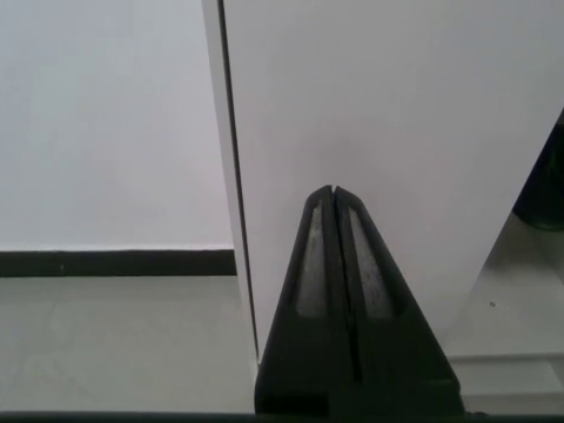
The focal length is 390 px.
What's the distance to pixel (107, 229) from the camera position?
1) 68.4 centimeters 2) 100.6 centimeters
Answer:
1) 68.4 centimeters
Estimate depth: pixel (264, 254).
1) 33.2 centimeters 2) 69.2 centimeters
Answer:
1) 33.2 centimeters
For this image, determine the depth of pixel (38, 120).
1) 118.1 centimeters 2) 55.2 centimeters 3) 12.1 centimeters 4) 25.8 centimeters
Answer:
2) 55.2 centimeters
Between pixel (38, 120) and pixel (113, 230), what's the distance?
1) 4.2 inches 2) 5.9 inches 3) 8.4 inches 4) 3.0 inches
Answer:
3) 8.4 inches
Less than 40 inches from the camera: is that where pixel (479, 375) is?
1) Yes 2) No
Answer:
1) Yes
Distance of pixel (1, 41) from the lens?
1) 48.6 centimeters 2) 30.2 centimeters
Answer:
1) 48.6 centimeters
